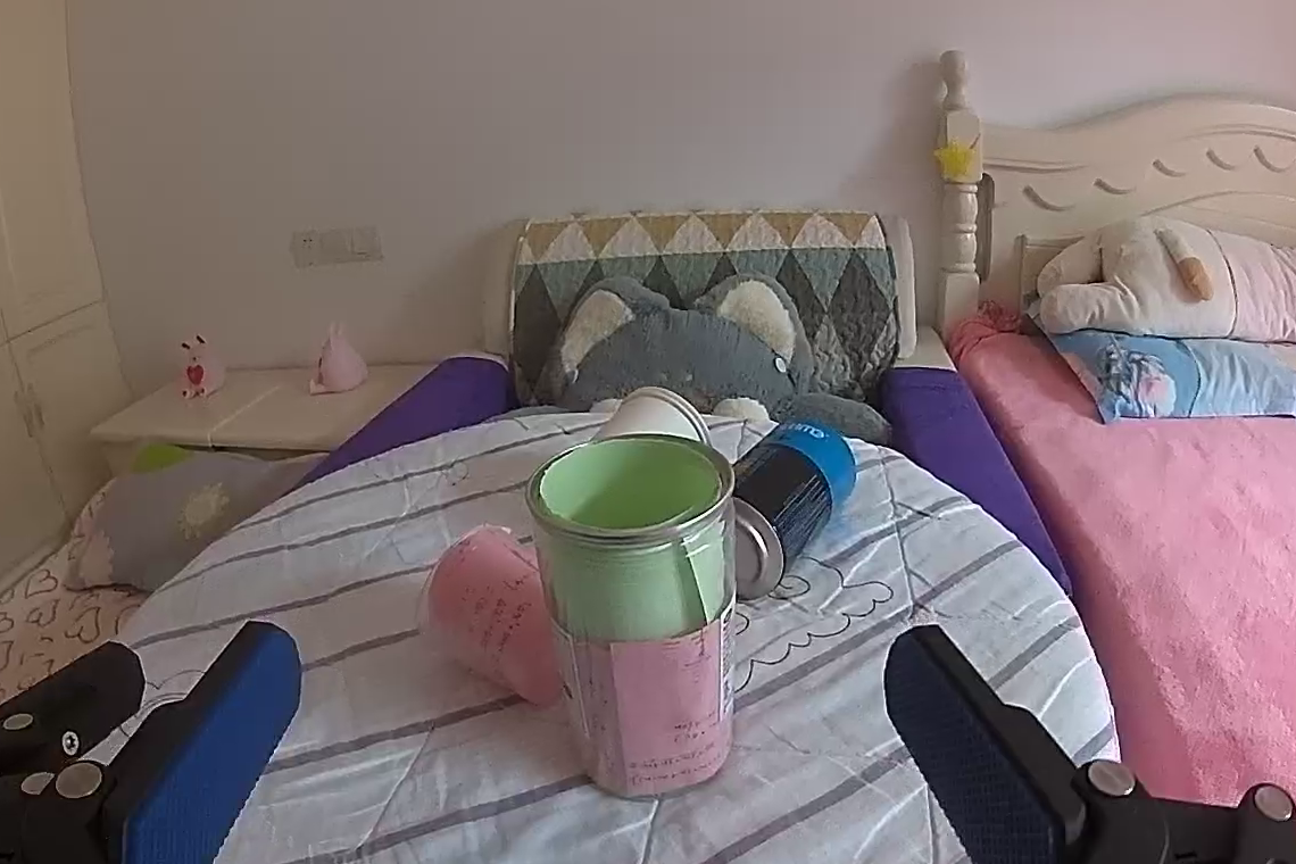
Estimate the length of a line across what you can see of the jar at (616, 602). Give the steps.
Real span ~ 6.2 cm
Edges: (550, 615), (734, 579)
Span in pixels = sqrt((734 - 550)**2 + (615 - 579)**2) = 187 px
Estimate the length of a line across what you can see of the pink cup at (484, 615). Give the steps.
Real span ~ 7.2 cm
Edges: (466, 535), (501, 689)
Span in pixels = sqrt((501 - 466)**2 + (689 - 535)**2) = 158 px
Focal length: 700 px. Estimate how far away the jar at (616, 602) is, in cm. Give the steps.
Distance = focal length * real span / span in pixels = 700 * 6.2 / 187 = 23.2 cm
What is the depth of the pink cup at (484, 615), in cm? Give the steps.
Distance = focal length * real span / span in pixels = 700 * 7.2 / 158 = 31.9 cm
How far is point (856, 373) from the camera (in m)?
1.06
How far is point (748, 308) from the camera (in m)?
1.04
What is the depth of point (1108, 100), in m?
0.94
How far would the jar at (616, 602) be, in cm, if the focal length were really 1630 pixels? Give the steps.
Distance = focal length * real span / span in pixels = 1630 * 6.2 / 187 = 54.0 cm
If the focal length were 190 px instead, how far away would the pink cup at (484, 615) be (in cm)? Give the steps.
Distance = focal length * real span / span in pixels = 190 * 7.2 / 158 = 8.7 cm
